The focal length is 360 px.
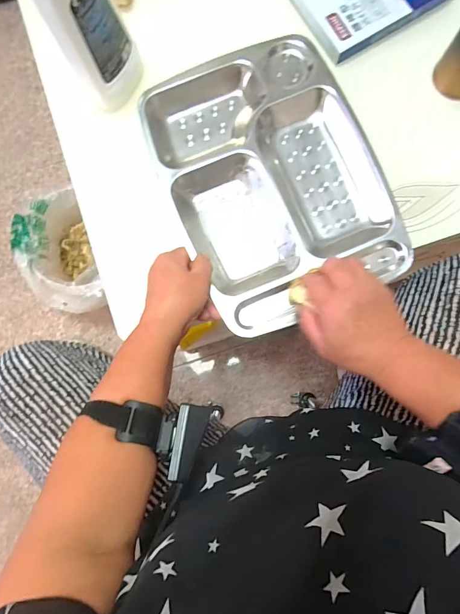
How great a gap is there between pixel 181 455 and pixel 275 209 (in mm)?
301

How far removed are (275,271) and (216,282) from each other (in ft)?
0.24

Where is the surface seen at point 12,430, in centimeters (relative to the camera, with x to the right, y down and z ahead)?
(-23.5, 13.4, 39.5)

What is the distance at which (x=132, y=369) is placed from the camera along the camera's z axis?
1.085 feet

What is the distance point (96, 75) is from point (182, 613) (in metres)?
0.51

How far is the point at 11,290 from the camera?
2.900 feet

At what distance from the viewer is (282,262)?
43.9 centimetres

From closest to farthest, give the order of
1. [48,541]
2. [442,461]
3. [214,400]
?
[48,541] → [442,461] → [214,400]

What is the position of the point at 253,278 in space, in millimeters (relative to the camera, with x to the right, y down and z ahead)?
(28, -33, 437)

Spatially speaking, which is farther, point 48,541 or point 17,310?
point 17,310

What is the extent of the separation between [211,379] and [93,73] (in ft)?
2.02

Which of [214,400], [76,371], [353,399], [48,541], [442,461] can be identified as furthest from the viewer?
[214,400]

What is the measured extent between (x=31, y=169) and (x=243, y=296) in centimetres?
77.8

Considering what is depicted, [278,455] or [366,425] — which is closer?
[278,455]

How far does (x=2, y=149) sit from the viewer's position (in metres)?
0.93

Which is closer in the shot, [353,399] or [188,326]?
[188,326]

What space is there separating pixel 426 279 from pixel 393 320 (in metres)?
0.16

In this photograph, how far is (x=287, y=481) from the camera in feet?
0.94

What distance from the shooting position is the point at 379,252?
16.81 inches

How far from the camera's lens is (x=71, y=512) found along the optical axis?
265 millimetres

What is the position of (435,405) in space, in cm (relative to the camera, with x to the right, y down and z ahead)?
(17.6, 8.5, 30.1)

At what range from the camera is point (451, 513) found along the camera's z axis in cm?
22.2

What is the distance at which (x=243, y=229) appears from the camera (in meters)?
0.46
